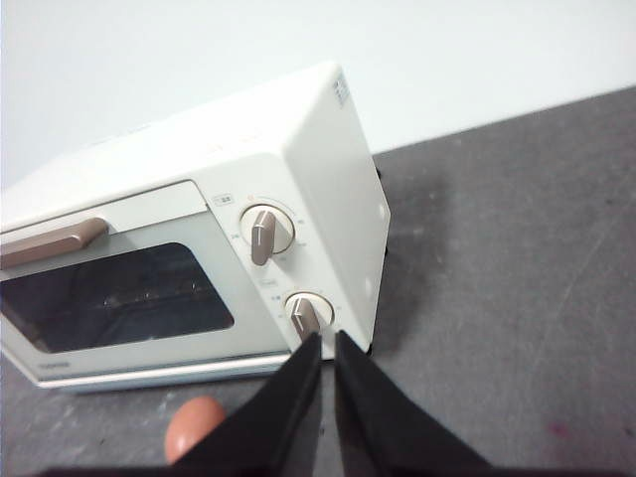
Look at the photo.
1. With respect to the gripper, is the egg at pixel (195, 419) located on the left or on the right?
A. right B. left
B
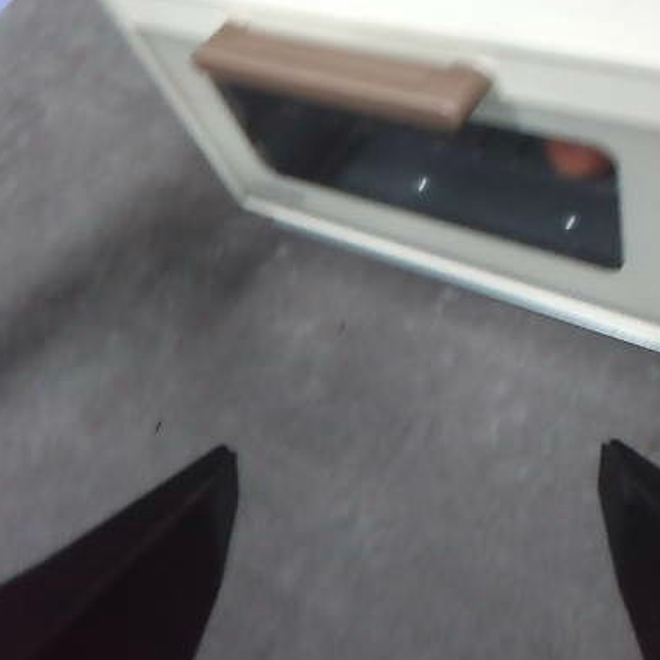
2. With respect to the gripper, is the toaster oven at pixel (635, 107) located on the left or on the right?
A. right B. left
A
